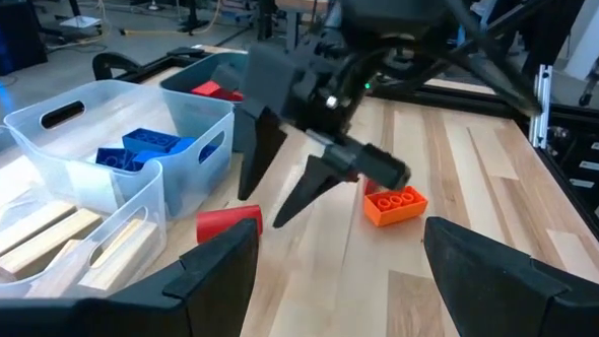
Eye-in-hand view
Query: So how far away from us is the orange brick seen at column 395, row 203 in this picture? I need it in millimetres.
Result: Approx. 355 mm.
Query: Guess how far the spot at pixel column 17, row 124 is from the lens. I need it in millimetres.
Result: Approx. 346 mm.
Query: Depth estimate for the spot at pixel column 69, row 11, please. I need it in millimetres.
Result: Approx. 4139 mm.
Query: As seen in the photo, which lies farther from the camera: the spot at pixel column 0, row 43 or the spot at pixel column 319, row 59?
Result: The spot at pixel column 0, row 43.
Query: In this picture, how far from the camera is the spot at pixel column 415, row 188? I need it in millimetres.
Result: Approx. 422 mm.
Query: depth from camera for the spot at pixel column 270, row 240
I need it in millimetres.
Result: Approx. 329 mm.
